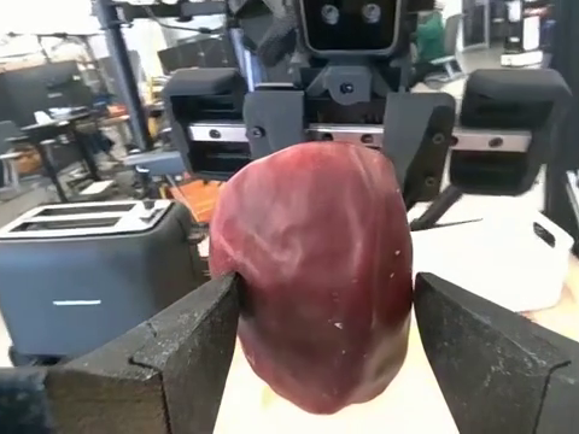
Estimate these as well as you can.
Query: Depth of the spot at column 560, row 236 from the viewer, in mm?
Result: 427 mm
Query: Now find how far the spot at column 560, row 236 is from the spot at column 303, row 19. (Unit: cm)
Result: 40.1 cm
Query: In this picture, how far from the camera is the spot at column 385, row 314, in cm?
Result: 9.5 cm
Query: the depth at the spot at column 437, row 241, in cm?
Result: 54.1 cm
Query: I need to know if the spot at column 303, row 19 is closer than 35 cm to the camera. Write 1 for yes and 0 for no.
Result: 1
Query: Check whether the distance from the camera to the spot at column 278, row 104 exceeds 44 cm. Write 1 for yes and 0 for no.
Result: 0
